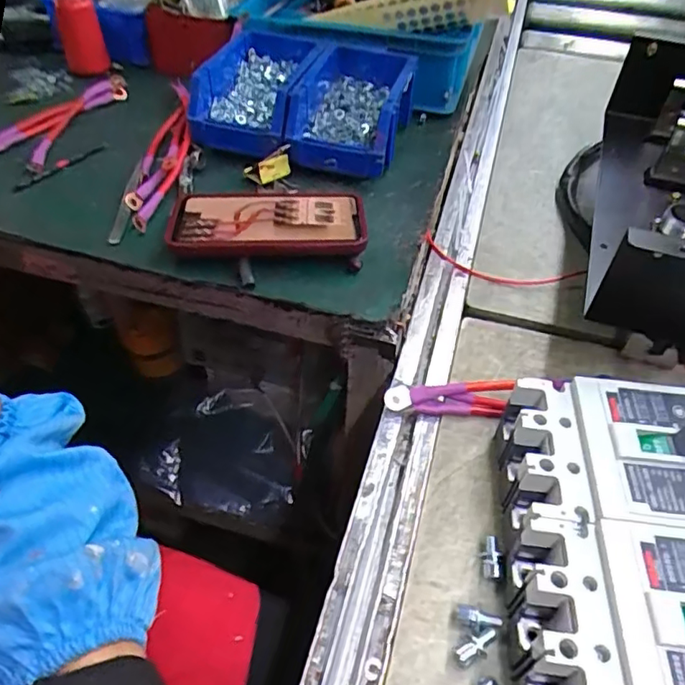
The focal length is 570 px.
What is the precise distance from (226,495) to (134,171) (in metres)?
0.436

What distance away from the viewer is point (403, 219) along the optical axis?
0.516 metres

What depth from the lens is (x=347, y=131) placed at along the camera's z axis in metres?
0.581

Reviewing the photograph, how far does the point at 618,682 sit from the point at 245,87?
59.6cm

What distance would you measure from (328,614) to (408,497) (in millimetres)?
88

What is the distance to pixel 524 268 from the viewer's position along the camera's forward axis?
516 millimetres

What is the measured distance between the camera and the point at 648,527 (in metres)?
0.284

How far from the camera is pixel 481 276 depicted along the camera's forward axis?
0.505 m

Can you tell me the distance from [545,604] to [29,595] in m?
0.244

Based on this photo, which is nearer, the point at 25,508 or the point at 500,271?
the point at 25,508

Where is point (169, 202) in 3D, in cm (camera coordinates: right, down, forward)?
(-15.7, -12.7, 52.1)

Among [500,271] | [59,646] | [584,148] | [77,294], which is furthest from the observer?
[77,294]

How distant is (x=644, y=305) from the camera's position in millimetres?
369

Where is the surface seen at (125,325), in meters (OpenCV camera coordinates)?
(-0.334, -0.026, 0.880)

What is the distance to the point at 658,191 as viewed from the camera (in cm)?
50.9

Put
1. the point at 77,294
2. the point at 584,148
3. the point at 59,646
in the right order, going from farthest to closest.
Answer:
1. the point at 77,294
2. the point at 584,148
3. the point at 59,646

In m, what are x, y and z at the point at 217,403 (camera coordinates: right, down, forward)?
(-0.189, 0.093, 0.867)

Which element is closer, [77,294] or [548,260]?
[548,260]

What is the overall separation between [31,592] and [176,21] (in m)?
0.642

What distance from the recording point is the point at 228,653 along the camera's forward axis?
39.7cm

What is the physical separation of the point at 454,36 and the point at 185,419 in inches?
23.81

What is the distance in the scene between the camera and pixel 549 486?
12.38 inches

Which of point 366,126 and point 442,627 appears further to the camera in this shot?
point 366,126
